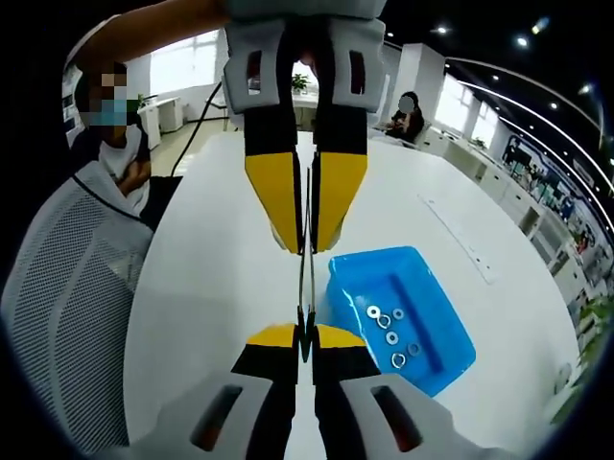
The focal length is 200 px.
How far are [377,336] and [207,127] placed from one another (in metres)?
4.258

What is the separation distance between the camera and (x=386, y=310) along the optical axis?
0.736ft

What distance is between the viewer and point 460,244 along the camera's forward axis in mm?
351

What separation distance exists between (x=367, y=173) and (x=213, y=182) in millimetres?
384

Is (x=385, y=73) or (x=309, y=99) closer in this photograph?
(x=385, y=73)

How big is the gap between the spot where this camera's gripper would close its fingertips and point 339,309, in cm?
8.3

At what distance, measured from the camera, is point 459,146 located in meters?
2.083

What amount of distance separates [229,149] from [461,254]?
643 mm

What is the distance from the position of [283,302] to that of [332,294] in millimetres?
55

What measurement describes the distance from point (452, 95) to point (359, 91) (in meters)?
5.574

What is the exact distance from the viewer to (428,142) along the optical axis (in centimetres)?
277.6

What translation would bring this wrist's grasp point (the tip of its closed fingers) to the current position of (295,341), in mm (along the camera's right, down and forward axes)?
(-11, -11, -38)

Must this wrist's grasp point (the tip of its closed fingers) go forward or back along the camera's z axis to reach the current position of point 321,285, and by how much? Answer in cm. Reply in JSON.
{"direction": "forward", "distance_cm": 11.9}

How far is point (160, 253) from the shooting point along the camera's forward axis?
0.234 meters

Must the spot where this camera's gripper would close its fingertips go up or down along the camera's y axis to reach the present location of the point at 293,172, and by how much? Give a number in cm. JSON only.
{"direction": "up", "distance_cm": 8.9}

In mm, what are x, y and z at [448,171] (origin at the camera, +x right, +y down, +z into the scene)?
(642, -293, 744)

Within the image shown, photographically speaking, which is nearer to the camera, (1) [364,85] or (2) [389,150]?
(1) [364,85]

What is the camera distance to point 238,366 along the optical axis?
6.3 centimetres

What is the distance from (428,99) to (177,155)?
484.5 centimetres

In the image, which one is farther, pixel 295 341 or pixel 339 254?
pixel 339 254

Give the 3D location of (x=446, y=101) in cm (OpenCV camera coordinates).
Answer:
(323.9, -315.1, 317.9)

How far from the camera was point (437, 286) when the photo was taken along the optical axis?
0.197m

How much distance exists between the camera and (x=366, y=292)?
24.0 centimetres

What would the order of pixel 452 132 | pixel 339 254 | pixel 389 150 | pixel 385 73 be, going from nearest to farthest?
pixel 385 73
pixel 339 254
pixel 389 150
pixel 452 132

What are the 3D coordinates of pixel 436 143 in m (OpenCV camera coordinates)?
(2.007, -1.447, 2.525)

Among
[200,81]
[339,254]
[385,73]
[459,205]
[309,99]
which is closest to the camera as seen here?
[385,73]

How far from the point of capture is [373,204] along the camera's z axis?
0.400 m
